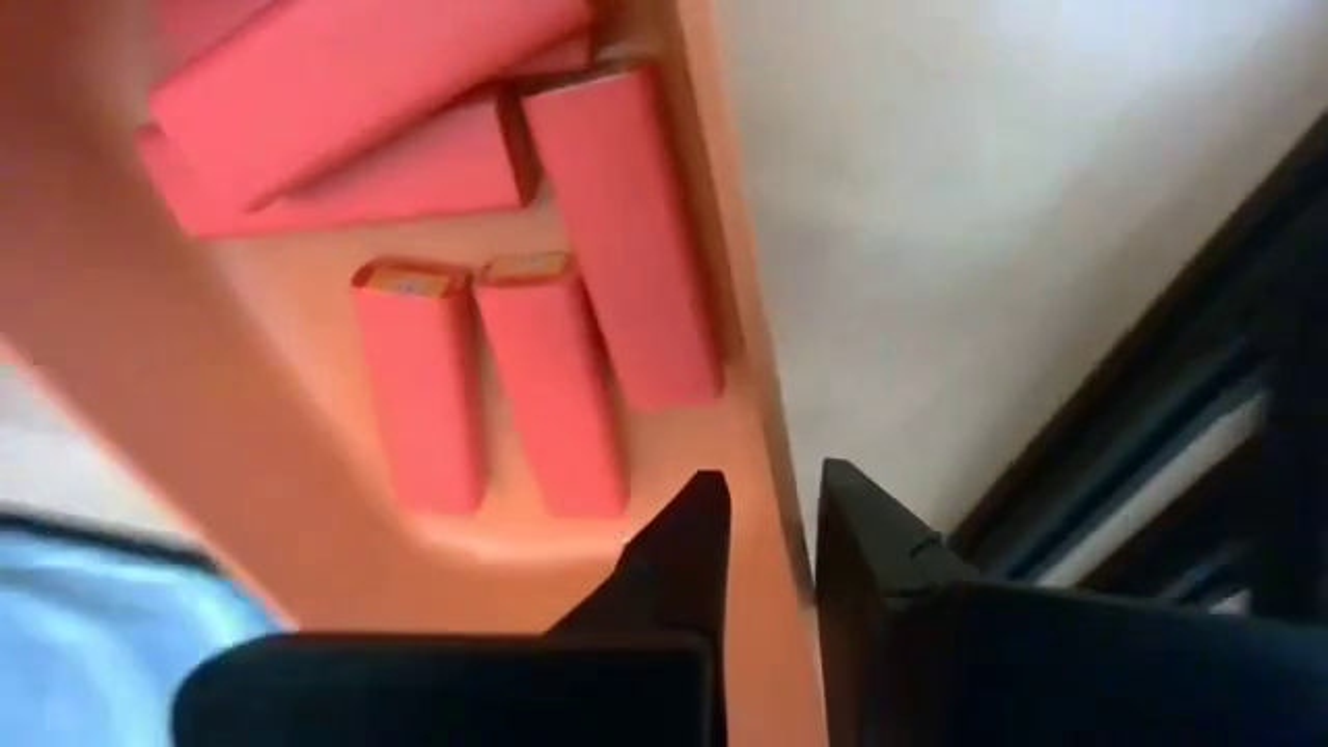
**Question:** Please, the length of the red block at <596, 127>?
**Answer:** 7.0 centimeters end to end.

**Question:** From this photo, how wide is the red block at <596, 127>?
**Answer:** 2.3 centimeters wide.

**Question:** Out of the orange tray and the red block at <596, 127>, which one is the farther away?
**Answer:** The orange tray is more distant.

